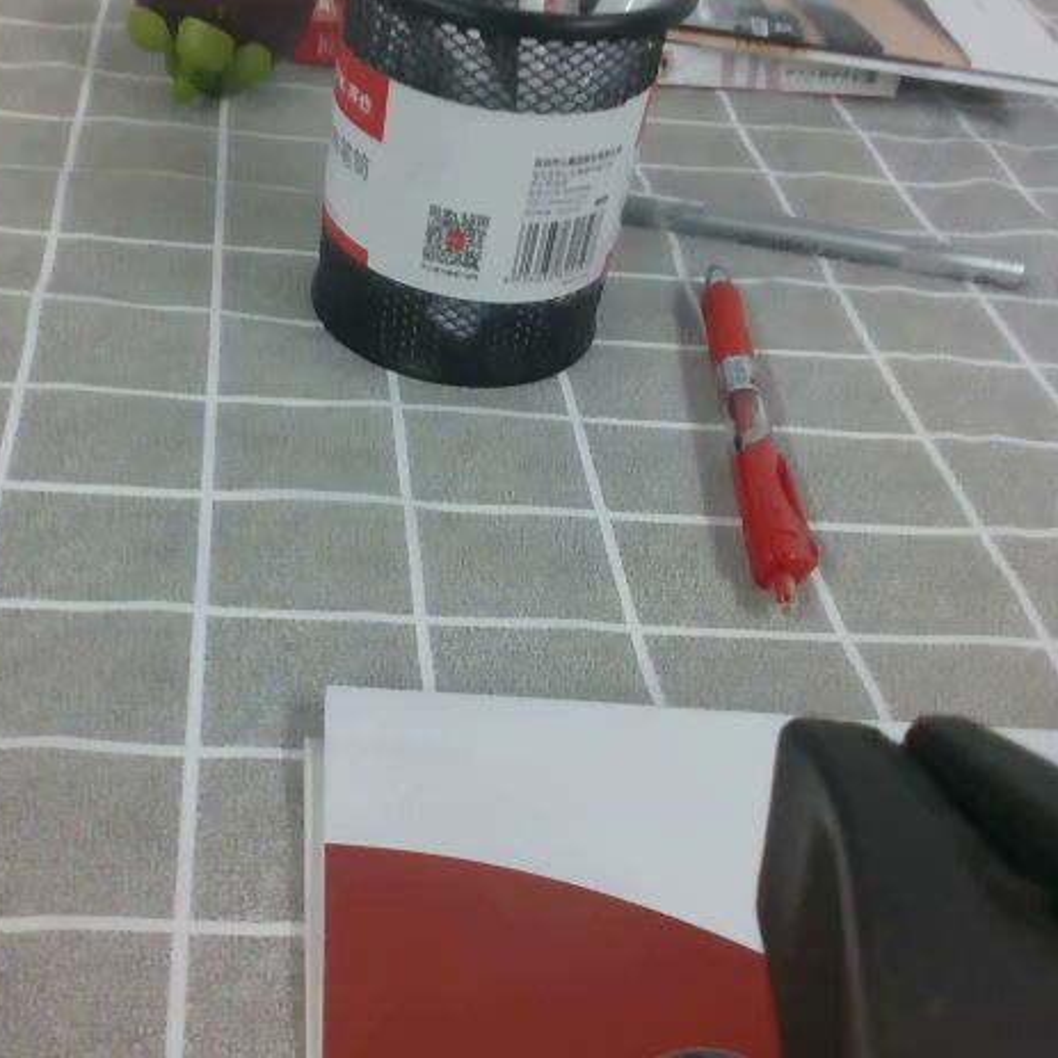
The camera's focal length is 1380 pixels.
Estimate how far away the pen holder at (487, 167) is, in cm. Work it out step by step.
Real span ≈ 7.7 cm
Edge pixels: (328, 151), (629, 179)
Span in the image = √((629 - 328)² + (179 - 151)²) = 302 px
Distance = focal length · real span / span in the image = 1380 · 7.7 / 302 = 35.2 cm
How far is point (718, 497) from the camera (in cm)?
34.9
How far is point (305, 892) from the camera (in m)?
0.249
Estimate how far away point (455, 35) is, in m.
0.315
